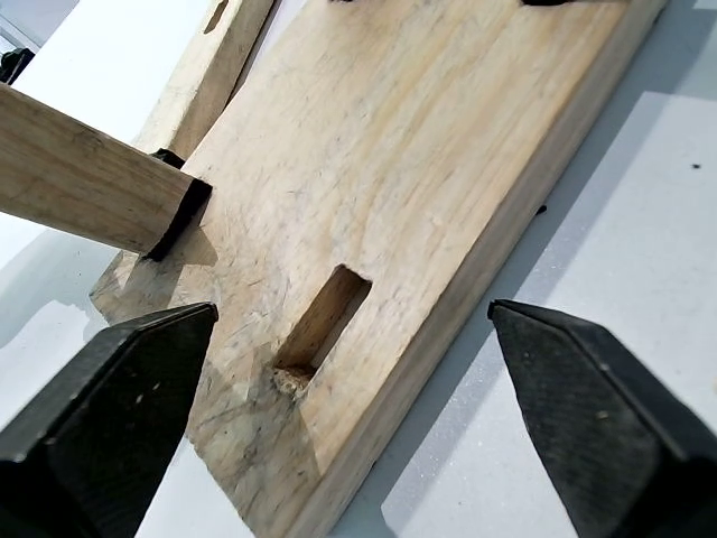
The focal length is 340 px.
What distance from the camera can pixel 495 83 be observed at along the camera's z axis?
10.1 cm

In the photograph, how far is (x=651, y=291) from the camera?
91mm

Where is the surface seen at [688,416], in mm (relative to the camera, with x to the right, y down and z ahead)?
(49, 19, 50)

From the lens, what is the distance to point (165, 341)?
0.244ft

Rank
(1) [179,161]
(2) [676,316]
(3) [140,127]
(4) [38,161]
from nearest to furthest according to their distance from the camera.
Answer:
(2) [676,316]
(4) [38,161]
(1) [179,161]
(3) [140,127]

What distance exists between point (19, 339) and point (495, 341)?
29.7 cm

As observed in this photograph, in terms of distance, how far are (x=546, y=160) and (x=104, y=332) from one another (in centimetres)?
11.7

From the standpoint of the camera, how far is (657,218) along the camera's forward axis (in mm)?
96

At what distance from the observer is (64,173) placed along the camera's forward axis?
0.403ft

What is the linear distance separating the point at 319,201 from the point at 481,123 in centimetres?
5.5

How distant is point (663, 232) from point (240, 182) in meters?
0.146

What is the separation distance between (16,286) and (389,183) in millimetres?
309

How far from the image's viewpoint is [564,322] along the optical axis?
68mm

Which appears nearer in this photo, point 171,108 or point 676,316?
point 676,316

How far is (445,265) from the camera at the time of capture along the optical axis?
91 mm

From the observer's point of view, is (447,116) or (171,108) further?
(171,108)

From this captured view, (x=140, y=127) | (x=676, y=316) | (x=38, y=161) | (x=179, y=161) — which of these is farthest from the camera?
(x=140, y=127)

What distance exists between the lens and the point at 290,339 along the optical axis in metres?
0.106

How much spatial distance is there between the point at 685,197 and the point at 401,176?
0.079 meters

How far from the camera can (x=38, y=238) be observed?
0.875 ft

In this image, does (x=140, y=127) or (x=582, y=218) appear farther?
(x=140, y=127)

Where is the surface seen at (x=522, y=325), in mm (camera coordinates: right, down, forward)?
(38, 8, 78)

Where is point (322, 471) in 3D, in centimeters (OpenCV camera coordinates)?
(-0.9, 4.7, 8.8)
